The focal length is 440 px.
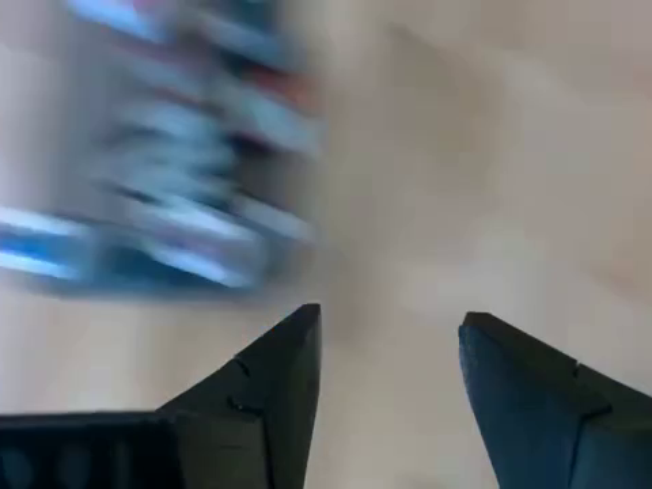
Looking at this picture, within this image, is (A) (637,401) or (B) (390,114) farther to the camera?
(B) (390,114)

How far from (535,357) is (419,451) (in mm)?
214

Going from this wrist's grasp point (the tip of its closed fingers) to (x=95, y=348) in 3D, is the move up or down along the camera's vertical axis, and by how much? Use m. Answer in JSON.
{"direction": "down", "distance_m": 0.050}

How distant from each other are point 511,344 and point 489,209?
22.5 centimetres

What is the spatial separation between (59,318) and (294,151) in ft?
0.658

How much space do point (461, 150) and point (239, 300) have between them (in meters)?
0.184

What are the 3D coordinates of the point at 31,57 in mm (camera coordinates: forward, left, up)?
(351, 225, 143)

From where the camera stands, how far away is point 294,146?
12.59 inches

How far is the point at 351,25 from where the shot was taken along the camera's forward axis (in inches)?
13.37

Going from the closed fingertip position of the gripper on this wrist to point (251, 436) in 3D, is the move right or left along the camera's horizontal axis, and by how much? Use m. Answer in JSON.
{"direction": "left", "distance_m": 0.026}

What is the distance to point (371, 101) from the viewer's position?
12.62 inches

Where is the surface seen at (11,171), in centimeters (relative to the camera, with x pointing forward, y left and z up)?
(33.8, 23.2, 5.4)

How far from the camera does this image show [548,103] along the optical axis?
0.986 ft

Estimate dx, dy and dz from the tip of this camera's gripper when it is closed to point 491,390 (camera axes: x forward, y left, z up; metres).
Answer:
(-0.024, -0.016, -0.009)

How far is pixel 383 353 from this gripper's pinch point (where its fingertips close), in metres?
0.177

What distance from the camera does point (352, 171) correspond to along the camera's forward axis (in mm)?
309

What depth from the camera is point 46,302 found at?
0.319 m

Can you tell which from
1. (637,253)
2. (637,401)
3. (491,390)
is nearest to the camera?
(637,401)

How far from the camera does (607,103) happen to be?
11.56 inches

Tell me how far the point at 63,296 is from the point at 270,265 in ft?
0.490

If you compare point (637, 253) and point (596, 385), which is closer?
point (596, 385)

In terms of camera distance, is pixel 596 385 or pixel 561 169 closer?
pixel 596 385

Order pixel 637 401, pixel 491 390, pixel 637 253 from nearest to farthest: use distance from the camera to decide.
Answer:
pixel 637 401 → pixel 491 390 → pixel 637 253

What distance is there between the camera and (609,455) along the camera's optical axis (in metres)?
0.053

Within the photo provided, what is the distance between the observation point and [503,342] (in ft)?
0.268

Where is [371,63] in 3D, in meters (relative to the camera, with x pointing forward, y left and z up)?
(0.328, -0.034, 0.136)

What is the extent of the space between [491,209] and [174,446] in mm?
284
